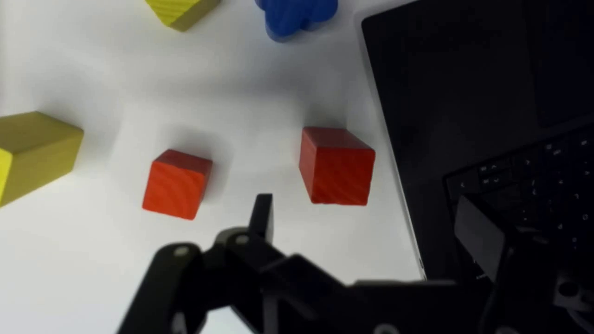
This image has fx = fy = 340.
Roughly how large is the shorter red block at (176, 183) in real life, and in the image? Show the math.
Actual size ≈ 3.9 cm
Edges: (168, 215), (185, 153)
Size in pixels = √((185 - 168)² + (215 - 153)²) = 64 px
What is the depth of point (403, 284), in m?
0.10
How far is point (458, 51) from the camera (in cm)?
20.8
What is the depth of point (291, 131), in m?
0.22
